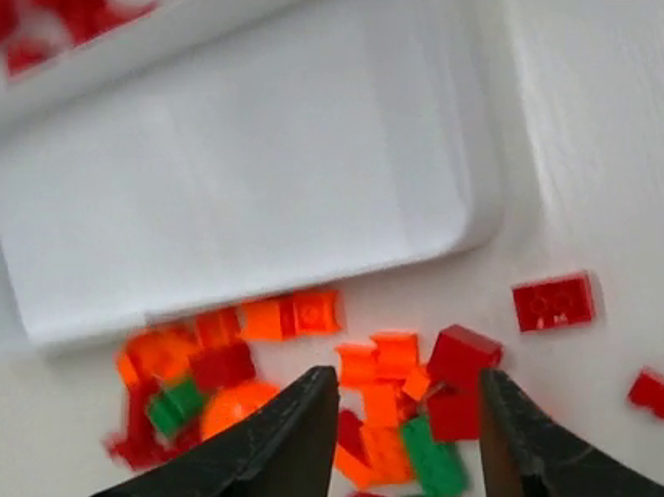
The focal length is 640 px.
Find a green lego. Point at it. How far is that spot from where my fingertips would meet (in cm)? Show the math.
Where the fingertips would meet: at (402, 380), depth ≈ 14.9 cm
Green lego: at (439, 468), depth ≈ 23.2 cm
Ahead = object depth - fingertip depth = 23.2 - 14.9 = 8.3 cm
Right of the fingertips ≈ 1.0 cm
Down from the fingertips ≈ 4.1 cm
Straight-line distance = √(ahead² + right² + down²) = √(8.3² + 1.0² + 4.1²) = 9.3 cm
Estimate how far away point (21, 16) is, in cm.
27.9
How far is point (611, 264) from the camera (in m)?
0.208
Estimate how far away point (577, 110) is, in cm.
20.5
